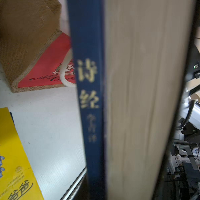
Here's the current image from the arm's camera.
Find the distance between pixel column 42, row 65 and the camera. I need it in inches. Format: JSON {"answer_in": 11.7}
what is distance between pixel column 16, row 167 and pixel column 18, row 40
I need it in inches. Format: JSON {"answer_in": 11.8}
So how far away from us is pixel column 18, row 40 in this picture? I need it in inches. Format: JSON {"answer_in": 13.0}
how about pixel column 12, row 83, is it farther than 6 in from the camera
Format: JSON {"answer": true}
Looking at this photo, is pixel column 16, row 167 or pixel column 43, row 182 farther from where the picture was taken? Format: JSON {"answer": "pixel column 43, row 182"}
Out of pixel column 64, row 131 and pixel column 26, row 136, which is closer in? Format: JSON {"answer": "pixel column 26, row 136"}
In the actual world, pixel column 42, row 65 is how far from pixel column 26, row 136? I need it in inches. Format: JSON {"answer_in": 7.6}
Distance between pixel column 64, row 131 and pixel column 12, row 83 please
I need it in inches. Format: JSON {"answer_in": 8.2}
